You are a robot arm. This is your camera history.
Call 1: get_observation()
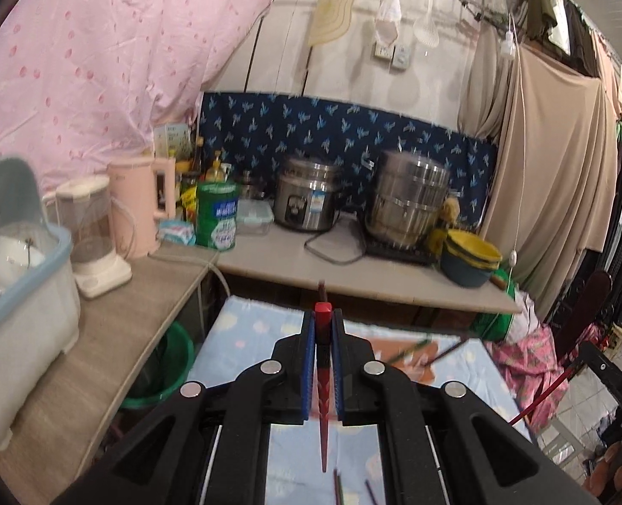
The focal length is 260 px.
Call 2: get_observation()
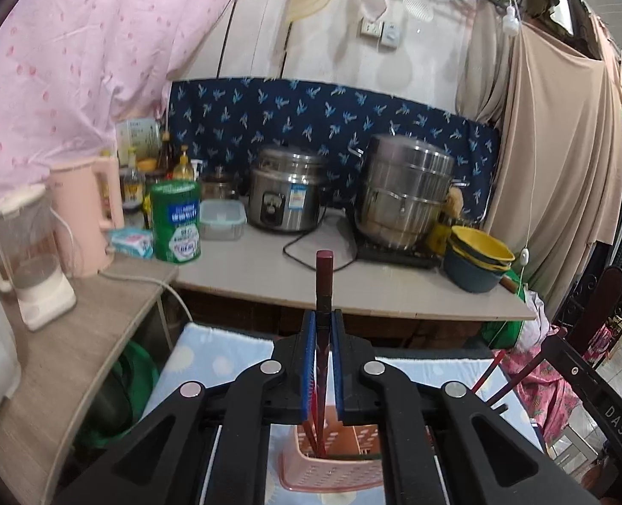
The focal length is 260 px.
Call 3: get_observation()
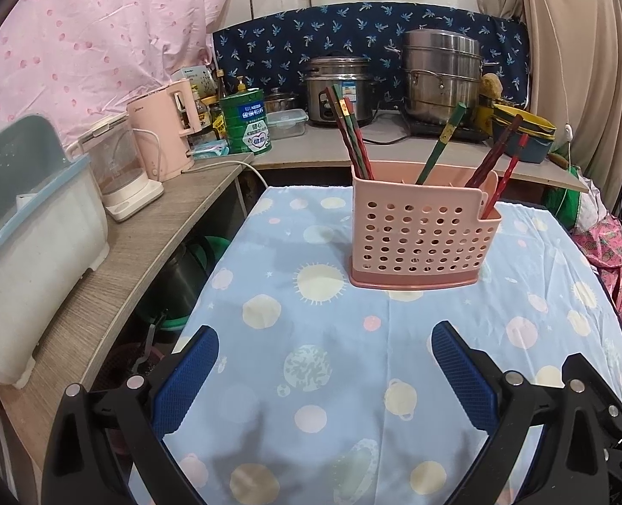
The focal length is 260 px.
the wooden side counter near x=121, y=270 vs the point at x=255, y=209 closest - the wooden side counter near x=121, y=270
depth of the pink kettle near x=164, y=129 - 528 mm
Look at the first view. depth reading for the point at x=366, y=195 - 1205 mm
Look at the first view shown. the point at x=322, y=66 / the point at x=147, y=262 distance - 1116 mm
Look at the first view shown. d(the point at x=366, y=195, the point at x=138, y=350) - 1109 mm
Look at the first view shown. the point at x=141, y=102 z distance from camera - 641 mm
